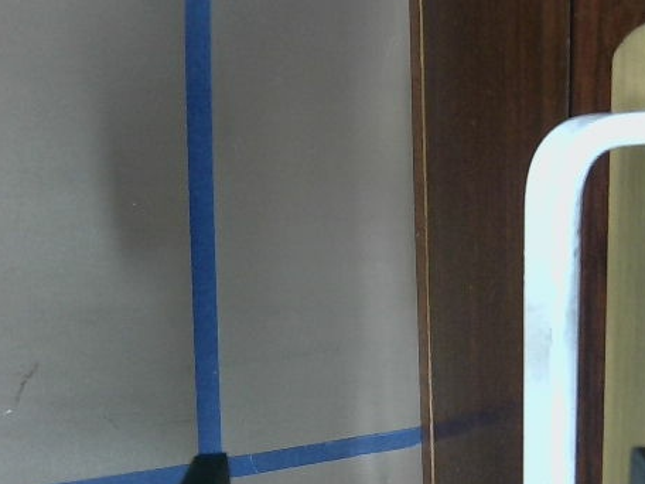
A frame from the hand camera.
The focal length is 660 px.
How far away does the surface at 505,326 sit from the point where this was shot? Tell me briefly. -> Estimated at 247 millimeters.
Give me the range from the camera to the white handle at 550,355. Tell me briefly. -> Estimated at 158 millimeters.
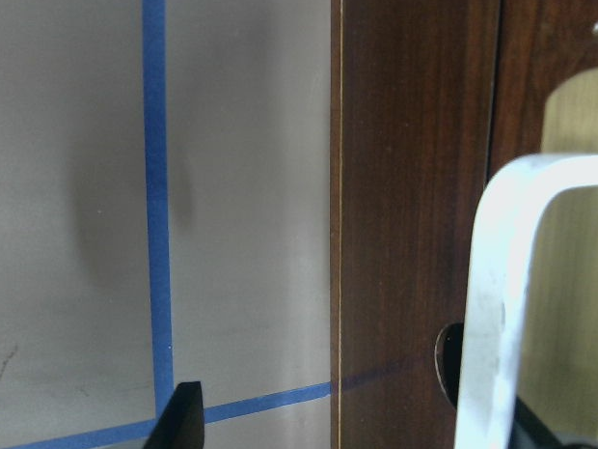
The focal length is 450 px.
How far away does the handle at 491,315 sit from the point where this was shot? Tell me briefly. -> Estimated at 124 millimeters.
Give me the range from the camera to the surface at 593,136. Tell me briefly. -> Estimated at 120 millimeters.
